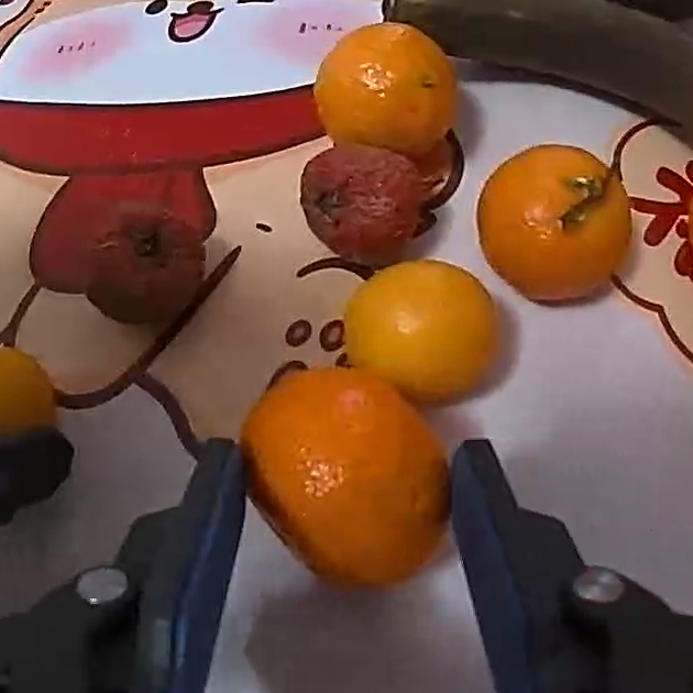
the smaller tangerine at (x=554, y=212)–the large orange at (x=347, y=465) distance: 7.7 cm
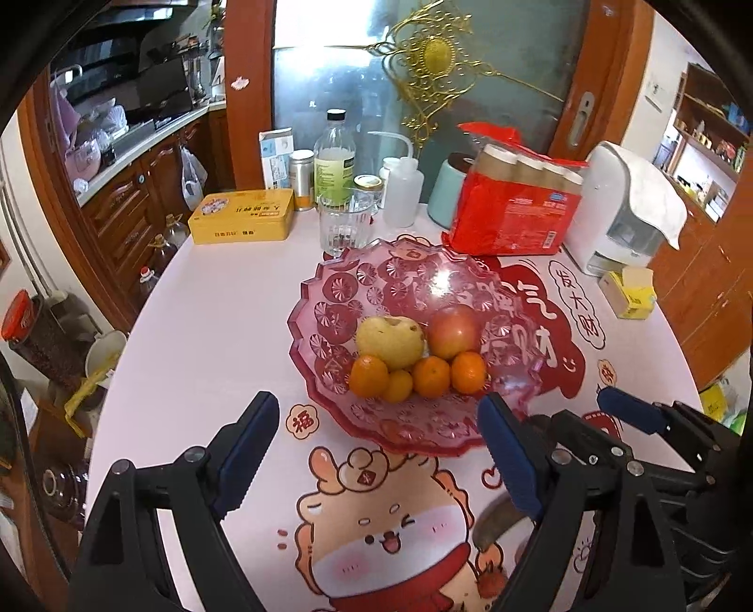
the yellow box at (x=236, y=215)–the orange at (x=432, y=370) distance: 38.6 cm
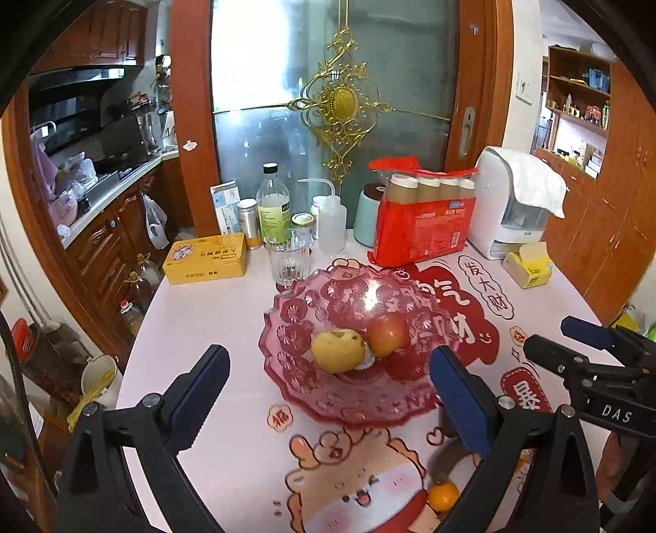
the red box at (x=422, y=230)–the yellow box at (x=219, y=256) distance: 42.4 cm
